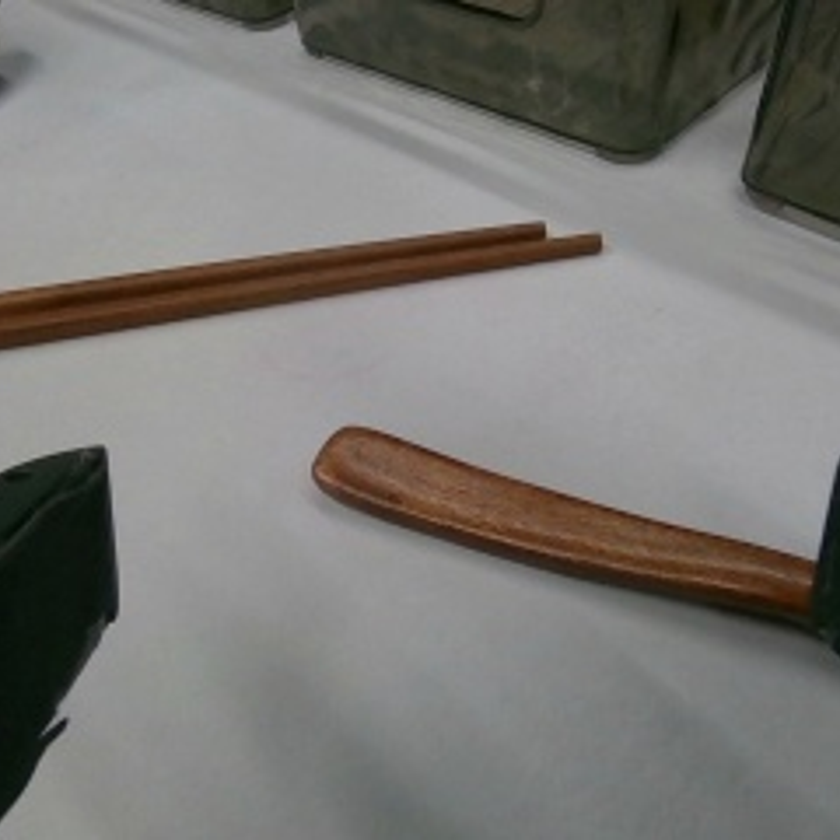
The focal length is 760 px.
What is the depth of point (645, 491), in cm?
14.3
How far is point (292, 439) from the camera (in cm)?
16.3
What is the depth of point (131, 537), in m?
0.153
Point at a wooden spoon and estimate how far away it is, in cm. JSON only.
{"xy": [554, 519], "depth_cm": 13.5}
